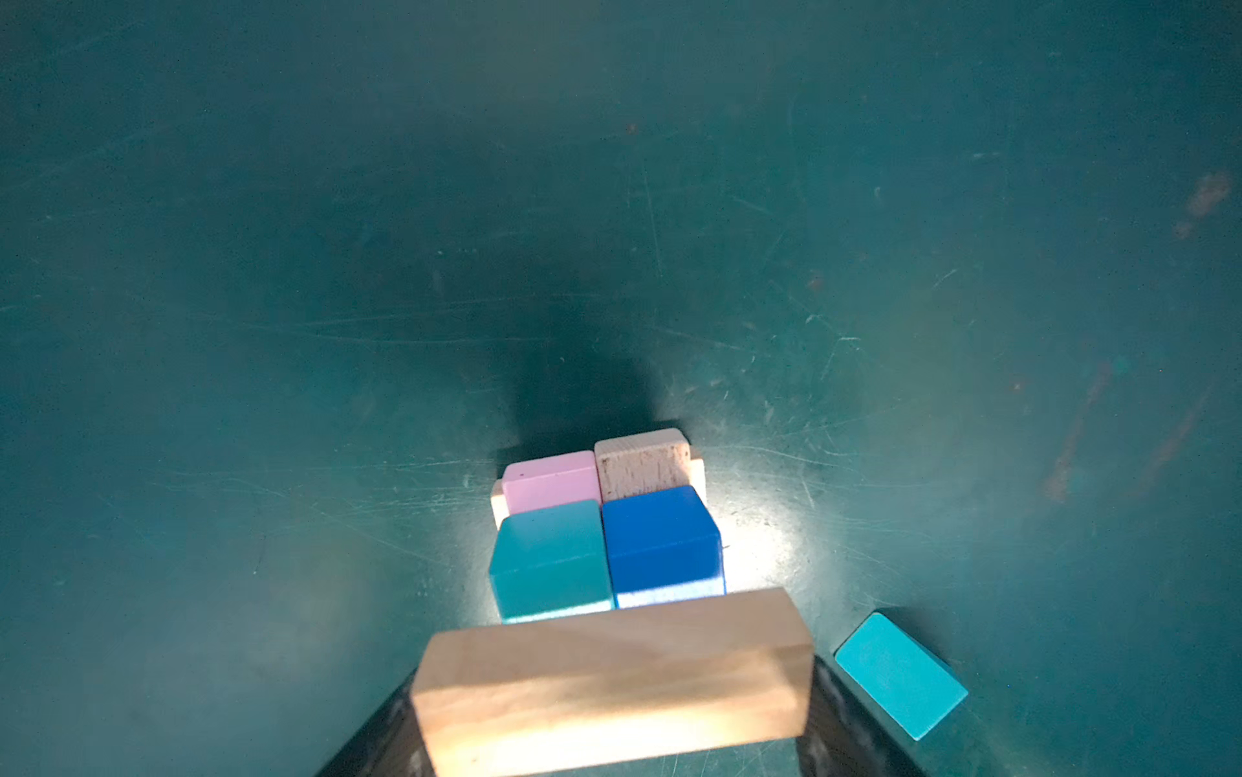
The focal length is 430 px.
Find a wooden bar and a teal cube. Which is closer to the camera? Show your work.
Wooden bar: pixel (653, 681), depth ≈ 7.9 cm
Teal cube: pixel (550, 557), depth ≈ 11.6 cm
Depths: 7.9 < 11.6
Closer to the camera: wooden bar
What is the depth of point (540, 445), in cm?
16.3
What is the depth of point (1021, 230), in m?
0.157
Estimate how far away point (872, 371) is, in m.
0.167
